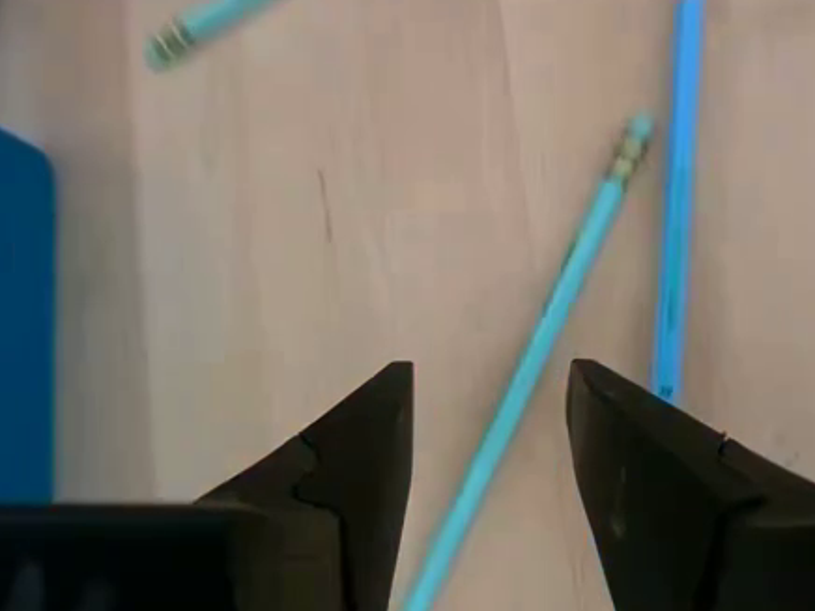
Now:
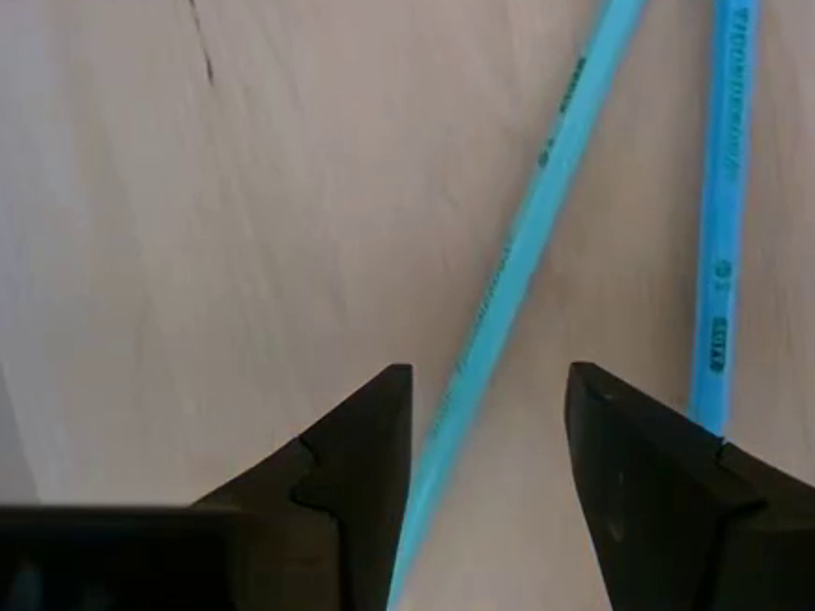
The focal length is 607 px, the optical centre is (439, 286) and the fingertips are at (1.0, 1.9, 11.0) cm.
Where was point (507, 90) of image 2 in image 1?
[523, 264]
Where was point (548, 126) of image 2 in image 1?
[551, 285]
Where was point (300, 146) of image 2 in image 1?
[384, 289]
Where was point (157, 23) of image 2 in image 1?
[299, 195]
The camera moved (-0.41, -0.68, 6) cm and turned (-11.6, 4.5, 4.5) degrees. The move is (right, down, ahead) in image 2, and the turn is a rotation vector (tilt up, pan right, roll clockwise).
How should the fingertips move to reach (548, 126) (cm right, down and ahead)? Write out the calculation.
In image 1: (551, 285)
Lens distortion: small
Without the rotation = (551, 285) rotated by (11.6, -4.5, -4.5) degrees = (499, 154)
Parallax in x = 499 - 548 = -49 px
Pixels from centre = 499 - 439 = 60 px
Depth = (focal length * move right - pixels from centre * move ahead) / parallax = (607 * (-0.41) - 60 * 6) / (-49) = (-248.87 - 360) / (-49) = -608.87 / (-49) = 12.4 cm
Right of the camera = (x - centre x) * depth / focal length = (548 - 439) * 12.4 / 607 = 2.2 cm
Down from the camera = (y - centre y) * depth / focal length = (126 - 286) * 12.4 / 607 = -3.3 cm
From the fingertips = (right, down, depth) - fingertips = (2.2, -3.3, 12.4) - (1.0, 1.9, 11.0) = (1.2, -5.2, 1.4) cm
Is that point where the fingertips would close? no
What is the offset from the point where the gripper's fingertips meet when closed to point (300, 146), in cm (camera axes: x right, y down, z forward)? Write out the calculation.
In image 1: (384, 289)
Lens distortion: small
Without the rotation = (384, 289) rotated by (11.6, -4.5, -4.5) degrees = (329, 170)
Parallax in x = 329 - 300 = 29 px
Pixels from centre = 329 - 439 = -110 px
Depth = (focal length * move right - pixels from centre * move ahead) / parallax = (607 * (-0.41) - (-110) * 6) / 29 = (-248.87 - (-660)) / 29 = 411.13 / 29 = 14.2 cm
Right of the camera = (x - centre x) * depth / focal length = (300 - 439) * 14.2 / 607 = -3.3 cm
Down from the camera = (y - centre y) * depth / focal length = (146 - 286) * 14.2 / 607 = -3.3 cm
From the fingertips = (right, down, depth) - fingertips = (-3.3, -3.3, 14.2) - (1.0, 1.9, 11.0) = (-4.3, -5.2, 3.2) cm
Is that point where the fingertips would close? no
